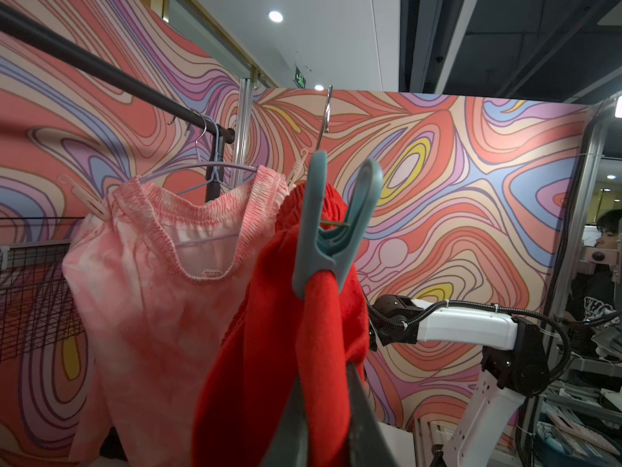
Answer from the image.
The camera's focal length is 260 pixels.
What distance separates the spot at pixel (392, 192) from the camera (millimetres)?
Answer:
785 millimetres
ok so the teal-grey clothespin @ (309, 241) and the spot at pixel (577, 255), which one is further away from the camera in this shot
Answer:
The spot at pixel (577, 255)
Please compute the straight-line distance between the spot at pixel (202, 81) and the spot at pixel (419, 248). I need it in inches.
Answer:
31 inches
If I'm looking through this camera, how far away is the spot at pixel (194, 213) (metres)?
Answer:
0.43 metres
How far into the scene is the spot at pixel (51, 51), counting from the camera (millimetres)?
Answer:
239 millimetres
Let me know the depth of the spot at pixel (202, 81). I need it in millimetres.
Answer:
764 millimetres
